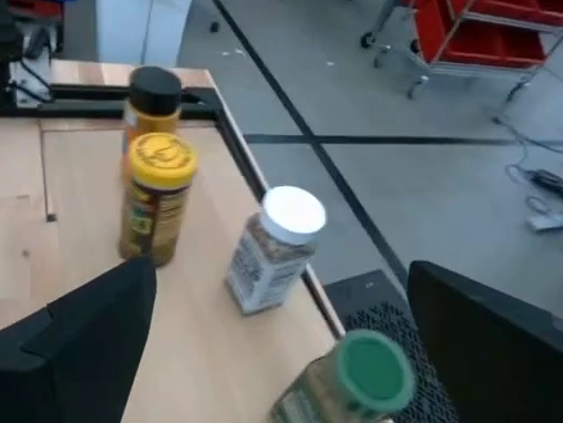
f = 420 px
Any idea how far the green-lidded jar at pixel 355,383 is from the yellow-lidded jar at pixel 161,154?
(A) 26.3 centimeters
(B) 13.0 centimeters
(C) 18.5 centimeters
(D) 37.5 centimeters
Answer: C
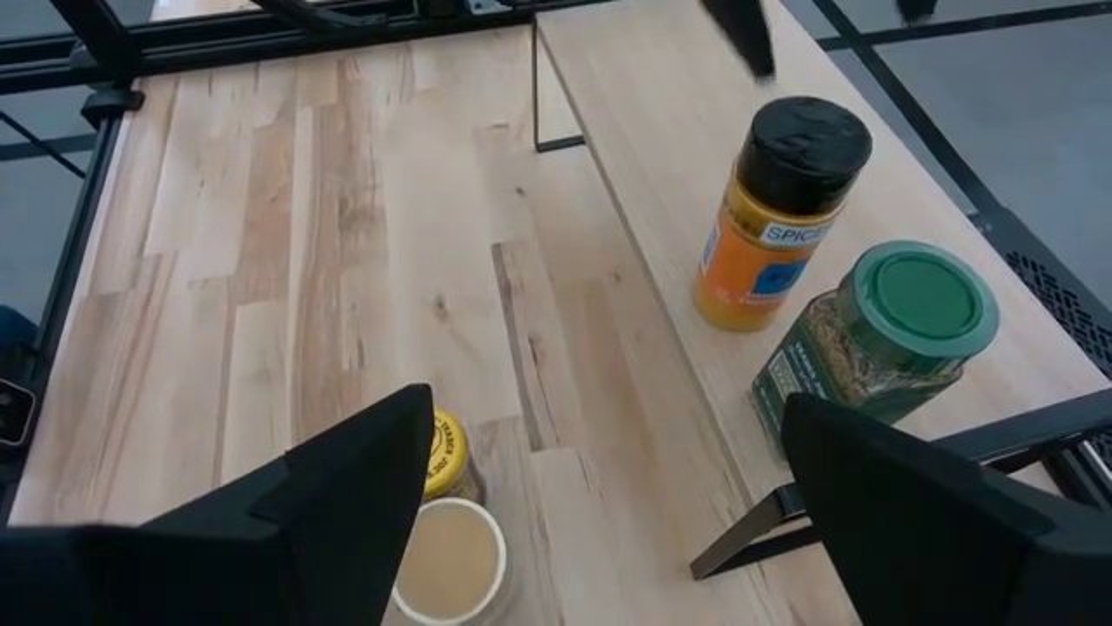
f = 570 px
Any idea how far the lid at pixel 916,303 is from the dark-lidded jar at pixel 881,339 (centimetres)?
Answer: 1.6 centimeters.
